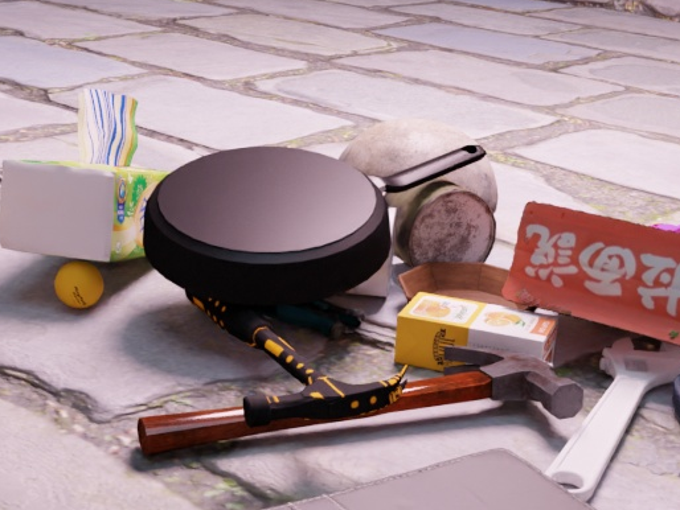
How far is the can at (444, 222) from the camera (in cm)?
113.7
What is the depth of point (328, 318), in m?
1.011
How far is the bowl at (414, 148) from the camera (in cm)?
126.9
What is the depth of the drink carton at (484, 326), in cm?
95.5
